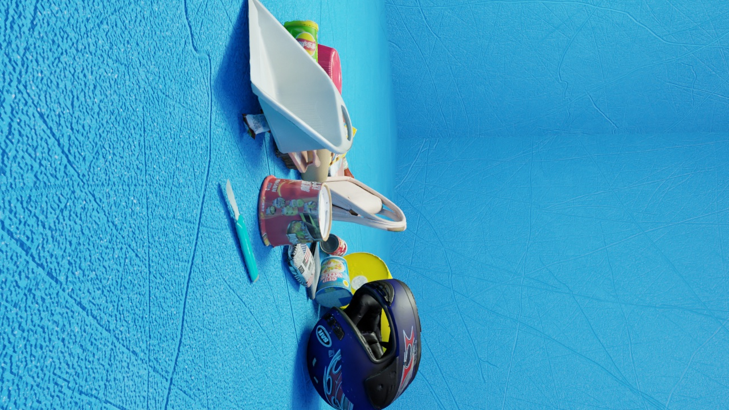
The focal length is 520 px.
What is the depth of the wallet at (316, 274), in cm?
127.6
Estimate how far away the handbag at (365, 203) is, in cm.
125.0
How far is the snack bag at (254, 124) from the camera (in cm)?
87.2
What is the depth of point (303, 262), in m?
1.10
